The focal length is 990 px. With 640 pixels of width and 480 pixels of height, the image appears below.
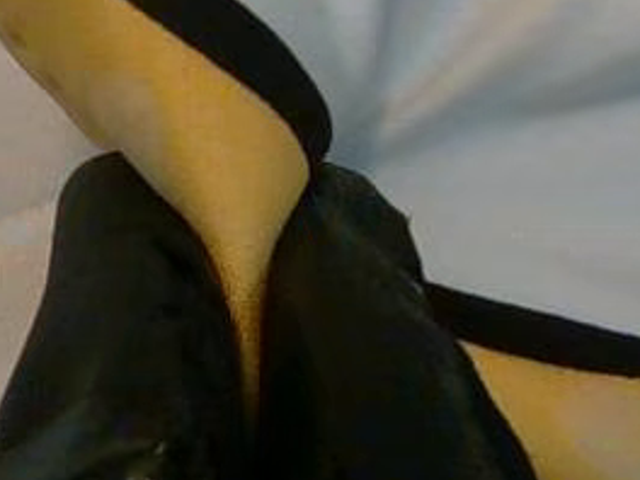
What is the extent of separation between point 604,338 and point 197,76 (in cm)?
5.2

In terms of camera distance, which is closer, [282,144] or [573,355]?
[282,144]

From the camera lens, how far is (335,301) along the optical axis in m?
0.068

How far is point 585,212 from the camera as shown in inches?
4.32

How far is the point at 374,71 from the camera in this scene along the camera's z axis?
0.101m

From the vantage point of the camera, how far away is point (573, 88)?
0.366ft

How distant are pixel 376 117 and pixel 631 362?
0.034m

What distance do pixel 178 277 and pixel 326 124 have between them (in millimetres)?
25

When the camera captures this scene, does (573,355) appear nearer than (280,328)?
No

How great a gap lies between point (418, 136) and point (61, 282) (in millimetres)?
50

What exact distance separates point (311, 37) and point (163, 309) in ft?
0.126

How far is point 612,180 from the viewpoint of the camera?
11.2cm

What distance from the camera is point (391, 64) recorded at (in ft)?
0.336

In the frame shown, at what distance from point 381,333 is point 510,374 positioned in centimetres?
3.6

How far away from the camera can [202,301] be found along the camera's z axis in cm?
6.7

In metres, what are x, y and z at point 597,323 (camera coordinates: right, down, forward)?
(0.027, 0.008, 0.105)

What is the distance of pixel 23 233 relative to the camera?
130 millimetres

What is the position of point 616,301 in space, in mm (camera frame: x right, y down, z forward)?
(29, 6, 107)

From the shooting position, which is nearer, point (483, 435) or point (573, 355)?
point (483, 435)

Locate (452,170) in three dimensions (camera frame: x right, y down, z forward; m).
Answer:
(0.014, -0.007, 0.108)

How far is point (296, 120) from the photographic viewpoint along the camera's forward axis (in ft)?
0.262
